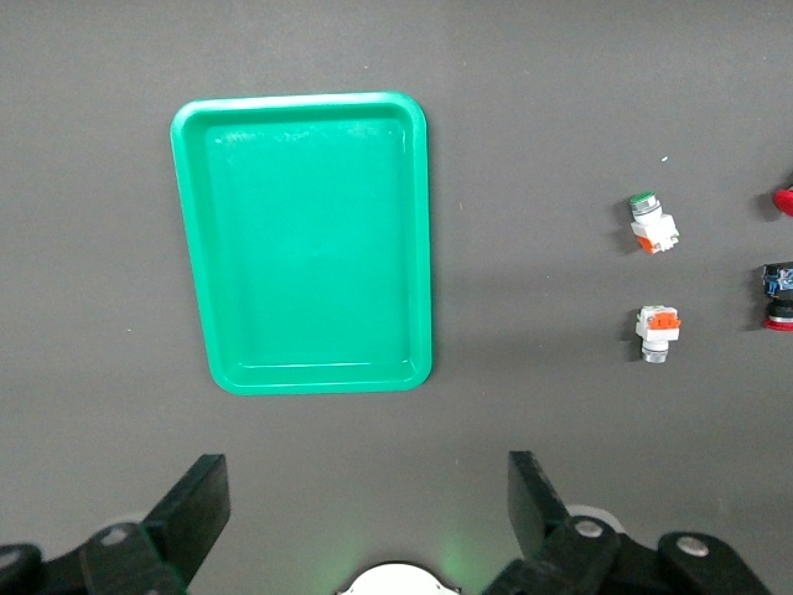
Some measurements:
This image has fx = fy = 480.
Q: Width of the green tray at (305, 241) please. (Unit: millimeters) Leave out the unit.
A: 264
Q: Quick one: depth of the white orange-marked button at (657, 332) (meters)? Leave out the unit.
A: 0.548
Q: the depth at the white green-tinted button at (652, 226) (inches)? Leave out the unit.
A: 20.0
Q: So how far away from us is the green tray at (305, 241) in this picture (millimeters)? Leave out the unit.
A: 548
